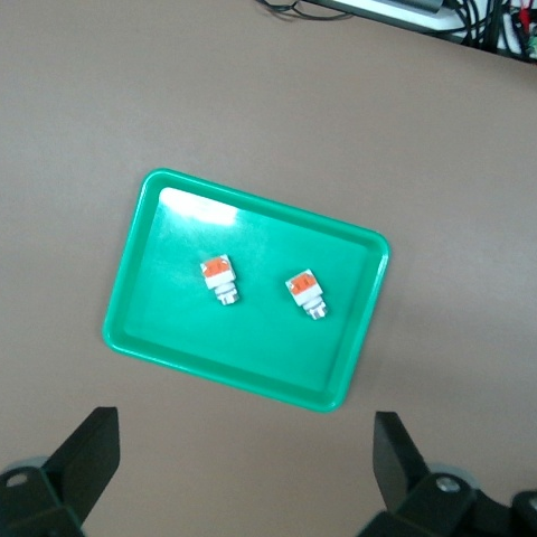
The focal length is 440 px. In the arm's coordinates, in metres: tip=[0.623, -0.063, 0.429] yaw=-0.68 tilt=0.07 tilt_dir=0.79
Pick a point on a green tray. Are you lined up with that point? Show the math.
Green tray: at (260, 346)
Where the gripper would land: (265, 311)
Gap right in the picture ≈ -0.008 m
Gap up in the picture ≈ -0.049 m
Picture right, in the arm's axes = (cos(yaw), sin(yaw)) = (cos(-0.68), sin(-0.68)) = (0.778, -0.629)
Picture up, in the arm's axes = (-sin(yaw), cos(yaw)) = (0.629, 0.778)
Move = gap right · picture right + gap up · picture up = -0.008 · (0.778, -0.629) + (-0.049) · (0.629, 0.778) = (-0.037, -0.033) m
New position = tip + move = (0.623, -0.063) + (-0.037, -0.033) = (0.586, -0.096) m
Length of the move = √((-0.037)² + (-0.033)²) = 0.050 m
Lined up (within 0.02 m)? 0.050 ≥ 0.02, so no
